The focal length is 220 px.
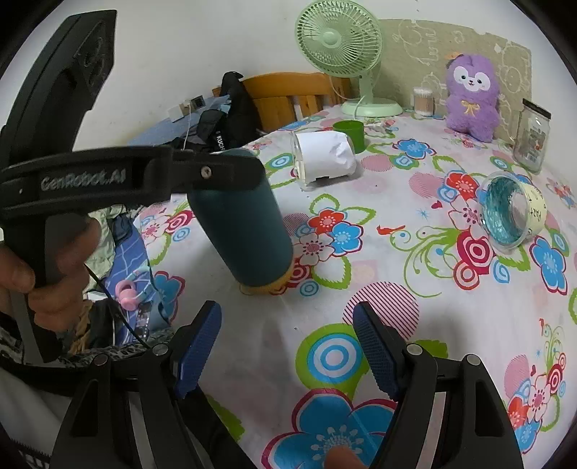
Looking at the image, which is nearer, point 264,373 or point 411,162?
point 264,373

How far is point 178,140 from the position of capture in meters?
1.048

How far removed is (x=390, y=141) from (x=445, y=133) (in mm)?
160

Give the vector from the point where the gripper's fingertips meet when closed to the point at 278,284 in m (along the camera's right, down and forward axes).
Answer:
(-0.008, -0.006, 0.054)

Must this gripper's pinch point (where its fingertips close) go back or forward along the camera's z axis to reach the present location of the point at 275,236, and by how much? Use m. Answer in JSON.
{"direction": "forward", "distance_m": 0.029}

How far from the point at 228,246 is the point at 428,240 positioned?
0.601 ft

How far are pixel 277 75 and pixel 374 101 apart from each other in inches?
18.20

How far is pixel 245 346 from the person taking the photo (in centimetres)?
16.3

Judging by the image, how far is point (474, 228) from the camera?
17.8 cm

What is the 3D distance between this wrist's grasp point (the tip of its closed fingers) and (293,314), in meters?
0.048

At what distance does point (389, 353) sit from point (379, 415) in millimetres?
80

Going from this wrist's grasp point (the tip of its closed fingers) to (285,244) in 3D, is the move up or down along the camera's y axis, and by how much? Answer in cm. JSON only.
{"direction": "up", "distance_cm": 3.9}

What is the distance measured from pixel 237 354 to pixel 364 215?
0.186 m

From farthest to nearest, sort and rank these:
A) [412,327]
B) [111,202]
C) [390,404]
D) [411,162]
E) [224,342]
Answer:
1. [411,162]
2. [224,342]
3. [412,327]
4. [390,404]
5. [111,202]

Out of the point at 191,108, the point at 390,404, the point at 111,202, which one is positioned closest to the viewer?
the point at 111,202

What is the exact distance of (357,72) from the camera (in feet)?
1.231

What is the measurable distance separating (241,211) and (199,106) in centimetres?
144.9

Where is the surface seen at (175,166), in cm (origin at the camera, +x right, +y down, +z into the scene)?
(-4.3, -3.1, 7.3)

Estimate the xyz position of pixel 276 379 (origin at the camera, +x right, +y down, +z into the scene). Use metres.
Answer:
(-0.008, 0.095, 0.140)

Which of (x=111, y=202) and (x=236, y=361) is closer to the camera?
(x=111, y=202)

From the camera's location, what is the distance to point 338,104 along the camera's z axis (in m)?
0.573

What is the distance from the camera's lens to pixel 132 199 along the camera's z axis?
58 mm

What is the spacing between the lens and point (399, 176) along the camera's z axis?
0.866 ft

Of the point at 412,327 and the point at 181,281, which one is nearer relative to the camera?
the point at 412,327

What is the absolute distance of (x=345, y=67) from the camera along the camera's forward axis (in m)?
0.372

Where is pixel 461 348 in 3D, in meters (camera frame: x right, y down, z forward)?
(0.130, 0.076, 0.115)

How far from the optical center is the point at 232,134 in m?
0.927
